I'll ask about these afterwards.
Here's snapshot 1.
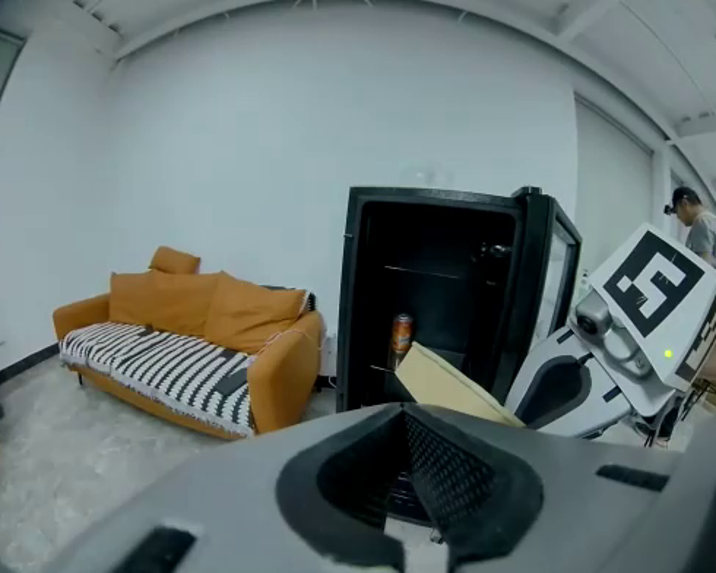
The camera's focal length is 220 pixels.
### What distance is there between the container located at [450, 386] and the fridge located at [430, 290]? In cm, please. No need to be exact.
About 51 cm

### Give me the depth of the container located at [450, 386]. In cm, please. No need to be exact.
About 17 cm

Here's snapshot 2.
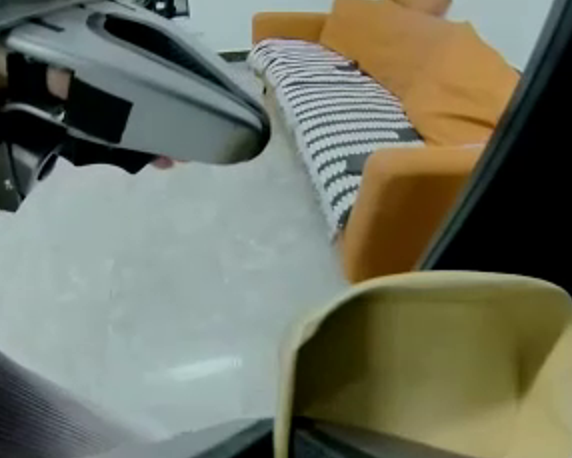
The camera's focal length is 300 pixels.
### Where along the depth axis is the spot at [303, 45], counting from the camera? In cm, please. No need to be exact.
About 165 cm

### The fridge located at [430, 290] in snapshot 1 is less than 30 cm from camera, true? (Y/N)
N

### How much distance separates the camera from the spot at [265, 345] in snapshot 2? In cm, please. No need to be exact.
About 83 cm

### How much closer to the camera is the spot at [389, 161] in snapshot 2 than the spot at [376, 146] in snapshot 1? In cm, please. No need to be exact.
48 cm

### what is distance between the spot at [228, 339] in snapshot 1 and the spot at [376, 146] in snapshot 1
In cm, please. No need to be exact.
About 122 cm

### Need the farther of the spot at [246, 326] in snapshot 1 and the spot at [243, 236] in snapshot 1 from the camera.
The spot at [243, 236] in snapshot 1

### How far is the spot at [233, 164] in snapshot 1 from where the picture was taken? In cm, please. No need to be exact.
About 116 cm

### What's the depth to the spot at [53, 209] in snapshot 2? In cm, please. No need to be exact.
About 121 cm

